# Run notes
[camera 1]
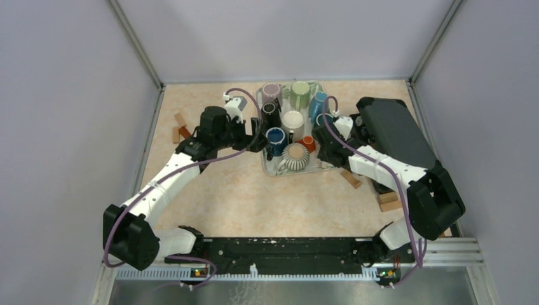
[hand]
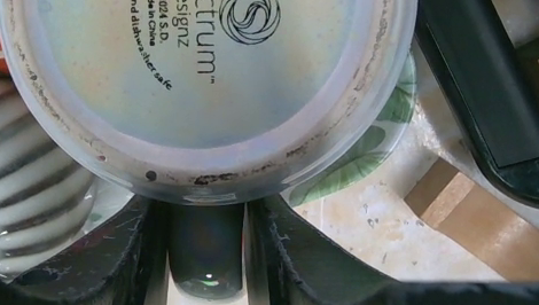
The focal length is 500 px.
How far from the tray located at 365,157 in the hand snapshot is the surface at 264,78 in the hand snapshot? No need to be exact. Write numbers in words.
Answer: Twelve centimetres.
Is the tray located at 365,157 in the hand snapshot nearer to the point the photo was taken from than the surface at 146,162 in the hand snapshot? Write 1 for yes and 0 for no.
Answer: 0
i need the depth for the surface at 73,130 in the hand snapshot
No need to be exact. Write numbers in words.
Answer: Nine centimetres.
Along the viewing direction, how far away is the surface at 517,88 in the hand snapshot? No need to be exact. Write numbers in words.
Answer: Eighteen centimetres.
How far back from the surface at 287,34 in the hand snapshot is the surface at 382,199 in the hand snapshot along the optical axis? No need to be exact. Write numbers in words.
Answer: Thirteen centimetres.
